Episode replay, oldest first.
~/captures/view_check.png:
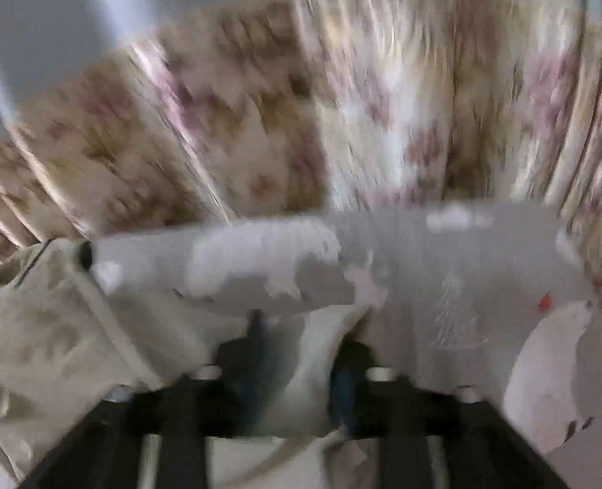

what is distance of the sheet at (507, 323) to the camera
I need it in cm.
approx. 20.4cm
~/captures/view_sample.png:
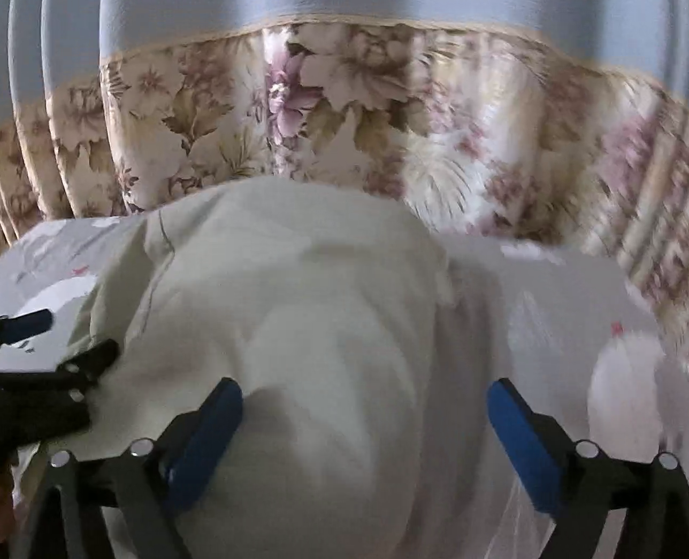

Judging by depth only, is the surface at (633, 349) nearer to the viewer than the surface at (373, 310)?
no
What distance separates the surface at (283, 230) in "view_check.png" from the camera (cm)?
approx. 33.2cm
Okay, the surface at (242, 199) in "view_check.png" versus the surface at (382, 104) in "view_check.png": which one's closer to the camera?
the surface at (382, 104) in "view_check.png"
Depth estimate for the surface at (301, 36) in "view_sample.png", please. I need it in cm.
approx. 29.6cm
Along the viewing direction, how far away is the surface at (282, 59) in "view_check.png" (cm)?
approx. 30.9cm
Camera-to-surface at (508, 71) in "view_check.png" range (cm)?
approx. 25.7cm
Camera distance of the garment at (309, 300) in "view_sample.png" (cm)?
approx. 14.0cm
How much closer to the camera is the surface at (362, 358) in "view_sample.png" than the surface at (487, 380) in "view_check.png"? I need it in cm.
5.7cm
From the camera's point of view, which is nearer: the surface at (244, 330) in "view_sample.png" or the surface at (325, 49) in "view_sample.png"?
the surface at (244, 330) in "view_sample.png"
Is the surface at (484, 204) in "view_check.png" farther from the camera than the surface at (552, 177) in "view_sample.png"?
no
